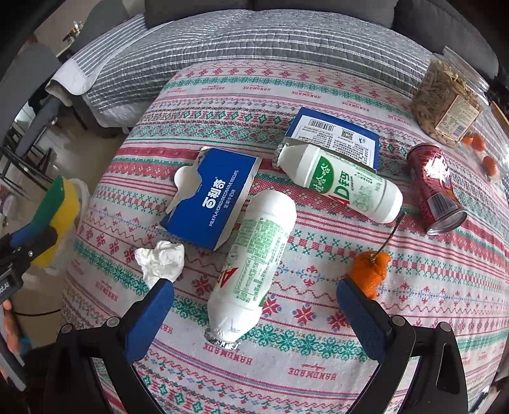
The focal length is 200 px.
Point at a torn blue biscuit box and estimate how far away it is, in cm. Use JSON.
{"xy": [216, 197], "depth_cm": 15.6}
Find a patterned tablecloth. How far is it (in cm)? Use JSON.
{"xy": [286, 366], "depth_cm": 12.2}
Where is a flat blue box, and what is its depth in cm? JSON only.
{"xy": [334, 134], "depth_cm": 15.9}
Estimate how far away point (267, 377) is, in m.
0.119
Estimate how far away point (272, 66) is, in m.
0.242
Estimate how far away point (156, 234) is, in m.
0.171
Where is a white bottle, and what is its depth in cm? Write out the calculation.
Location: (254, 254)
Edge pixels: (226, 260), (273, 278)
Apparent size = sqrt((273 - 226)^2 + (278 - 260)^2) = 50 px
True size: about 3.3 cm
Distance from the camera = focal length * true size / apparent size = 200 * 3.3 / 50 = 13.2 cm
